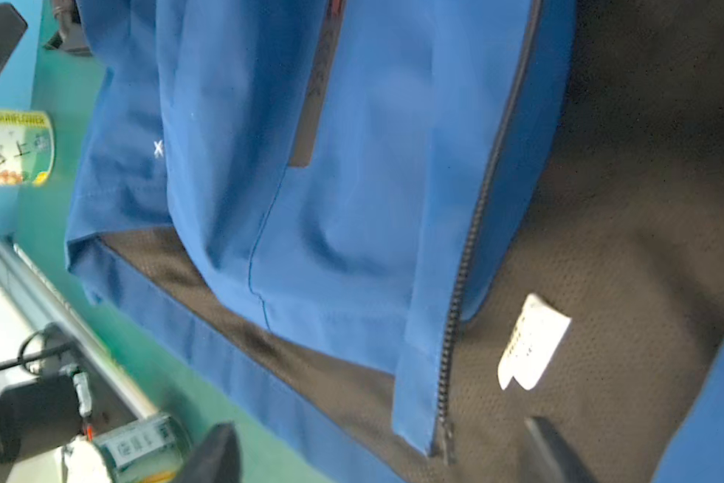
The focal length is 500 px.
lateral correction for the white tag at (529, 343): Right.
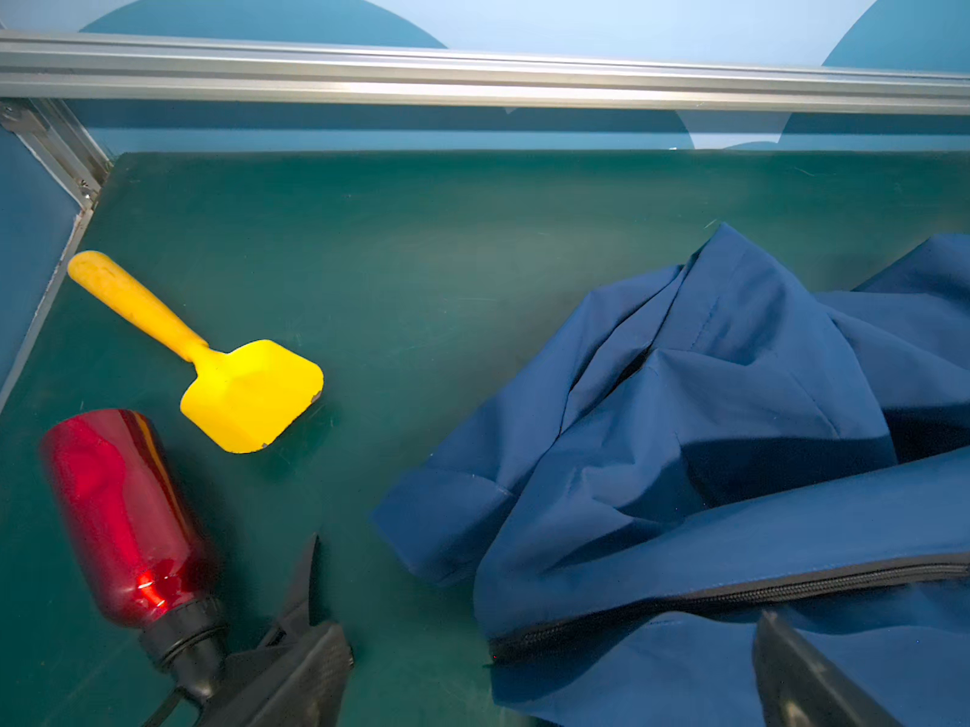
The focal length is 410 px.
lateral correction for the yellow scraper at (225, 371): Left.
